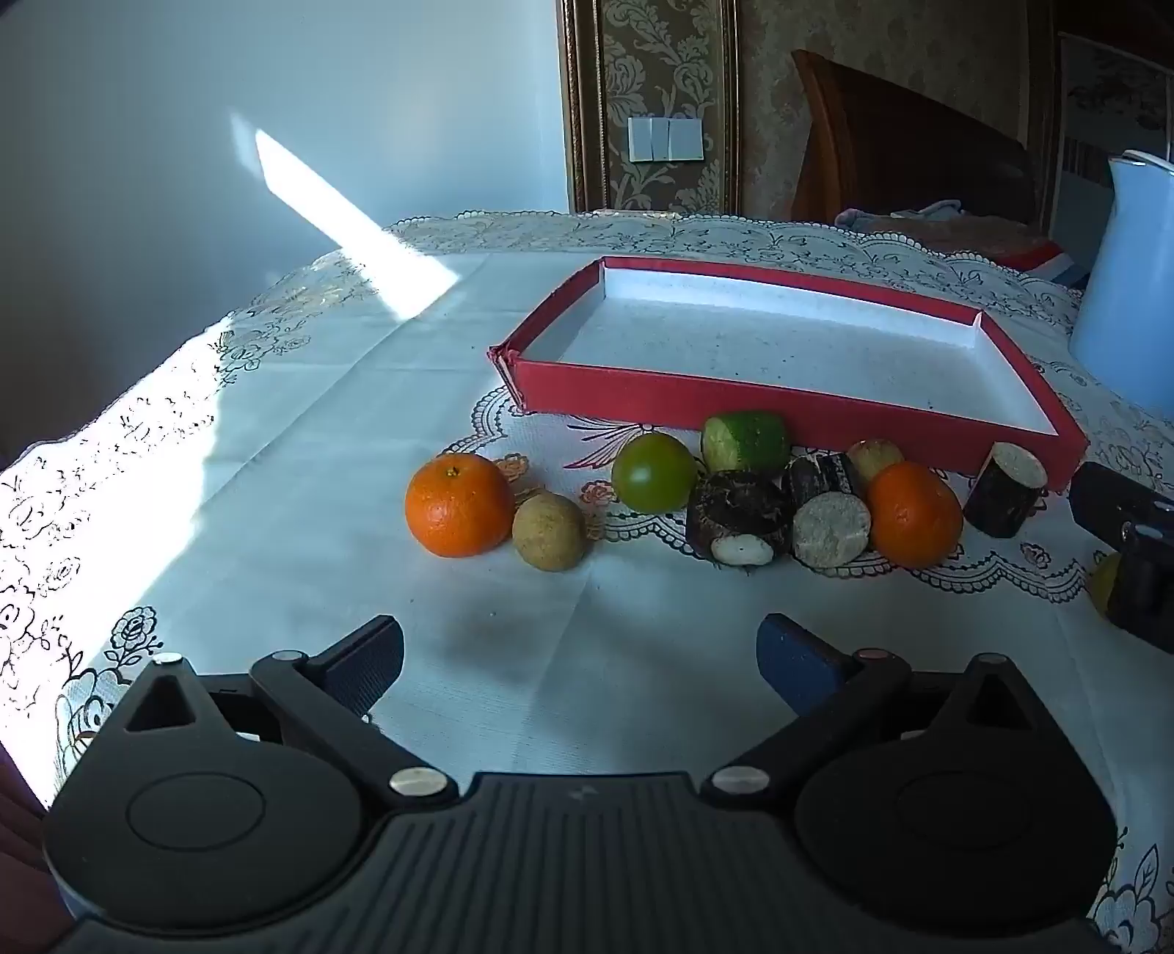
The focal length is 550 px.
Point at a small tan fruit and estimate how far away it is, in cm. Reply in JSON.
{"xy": [548, 525], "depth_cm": 19.4}
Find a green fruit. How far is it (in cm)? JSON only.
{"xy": [654, 472], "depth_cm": 21.1}
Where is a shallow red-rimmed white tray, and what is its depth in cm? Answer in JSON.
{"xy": [666, 343], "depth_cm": 35.2}
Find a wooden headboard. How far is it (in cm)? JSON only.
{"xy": [886, 147], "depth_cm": 107.4}
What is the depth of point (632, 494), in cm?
21.4
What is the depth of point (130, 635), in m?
0.17
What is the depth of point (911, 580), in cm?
19.0
